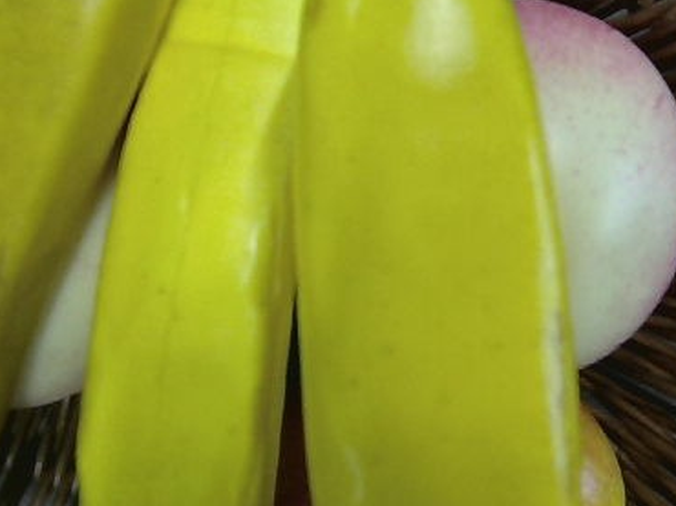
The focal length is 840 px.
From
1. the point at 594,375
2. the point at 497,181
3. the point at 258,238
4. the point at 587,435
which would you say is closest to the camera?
the point at 497,181

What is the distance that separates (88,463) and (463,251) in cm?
8.0

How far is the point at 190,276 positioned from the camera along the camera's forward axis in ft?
0.469

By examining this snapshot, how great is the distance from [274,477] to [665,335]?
11.4cm

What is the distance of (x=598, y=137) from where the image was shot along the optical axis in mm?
151

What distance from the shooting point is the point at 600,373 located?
23.0 centimetres

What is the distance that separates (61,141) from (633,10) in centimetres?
12.8

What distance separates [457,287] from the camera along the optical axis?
0.371ft

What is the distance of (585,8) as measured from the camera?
19.3 cm

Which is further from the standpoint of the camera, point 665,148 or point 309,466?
point 665,148

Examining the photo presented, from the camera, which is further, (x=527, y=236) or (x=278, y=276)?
(x=278, y=276)

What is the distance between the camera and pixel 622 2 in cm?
18.6

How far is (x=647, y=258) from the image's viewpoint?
0.157 metres

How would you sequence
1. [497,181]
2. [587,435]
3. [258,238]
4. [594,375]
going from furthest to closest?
[594,375] > [587,435] > [258,238] > [497,181]

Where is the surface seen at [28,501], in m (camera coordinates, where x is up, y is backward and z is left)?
(-0.071, -0.251, 0.088)

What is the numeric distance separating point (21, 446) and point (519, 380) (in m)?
0.185

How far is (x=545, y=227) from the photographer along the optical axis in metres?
0.114

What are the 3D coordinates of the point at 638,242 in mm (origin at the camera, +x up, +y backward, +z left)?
(2, -155, -56)

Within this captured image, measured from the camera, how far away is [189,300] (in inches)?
5.64

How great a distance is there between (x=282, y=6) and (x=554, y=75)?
52 millimetres

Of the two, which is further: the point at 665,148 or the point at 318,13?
the point at 665,148

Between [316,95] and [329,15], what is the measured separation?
1.2 centimetres

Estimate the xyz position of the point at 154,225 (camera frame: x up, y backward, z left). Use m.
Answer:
(0.005, -0.144, 0.031)
